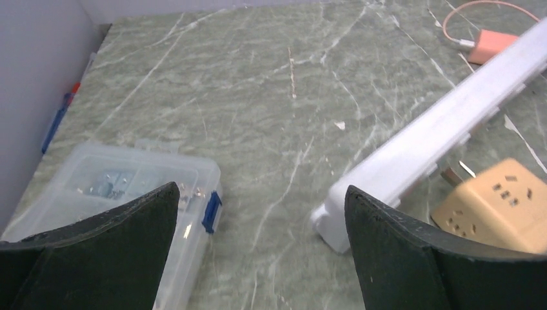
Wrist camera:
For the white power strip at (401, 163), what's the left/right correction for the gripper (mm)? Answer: 89mm right, more or less.
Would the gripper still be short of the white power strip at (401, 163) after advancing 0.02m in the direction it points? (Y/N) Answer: Y.
